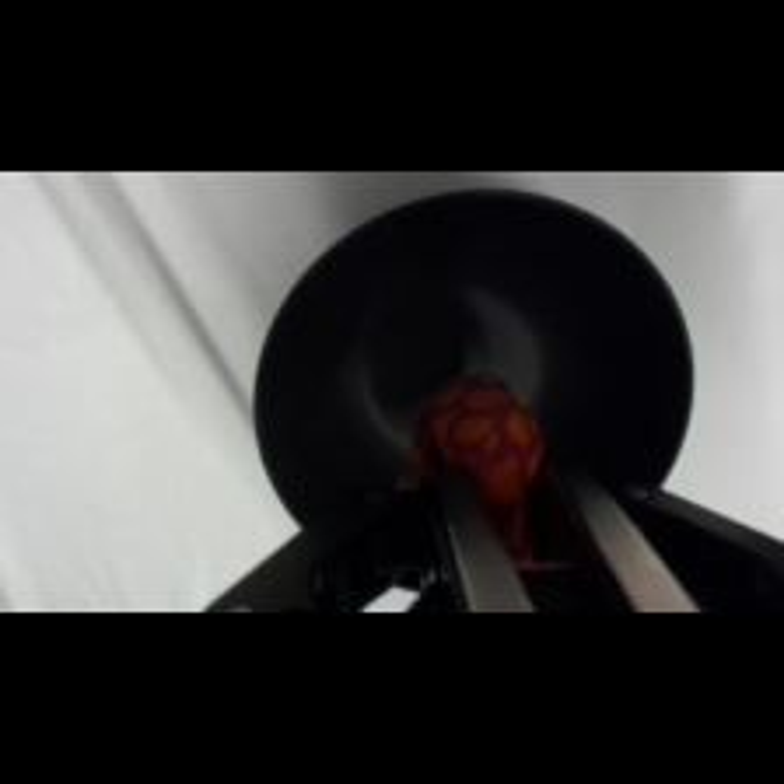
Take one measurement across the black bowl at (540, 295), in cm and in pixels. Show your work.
Actual span ≈ 16.1 cm
Opposite edges: (261, 372), (682, 325)
Span in pixels = √((682 - 261)² + (372 - 325)²) = 424 px
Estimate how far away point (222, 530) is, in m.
0.26
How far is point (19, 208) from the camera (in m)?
0.20
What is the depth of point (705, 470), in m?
0.25
